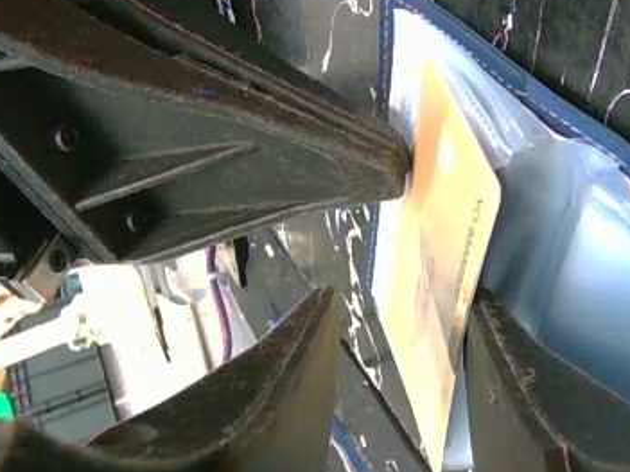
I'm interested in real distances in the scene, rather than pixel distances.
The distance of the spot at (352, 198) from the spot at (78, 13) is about 0.07 m.
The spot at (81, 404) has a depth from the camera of 2.82 m.
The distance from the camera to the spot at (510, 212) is 0.13 m.
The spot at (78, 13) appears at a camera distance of 0.15 m.
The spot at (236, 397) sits 0.09 m from the camera.
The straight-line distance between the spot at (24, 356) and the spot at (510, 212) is 1.50 m.
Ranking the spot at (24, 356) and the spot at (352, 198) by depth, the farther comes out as the spot at (24, 356).
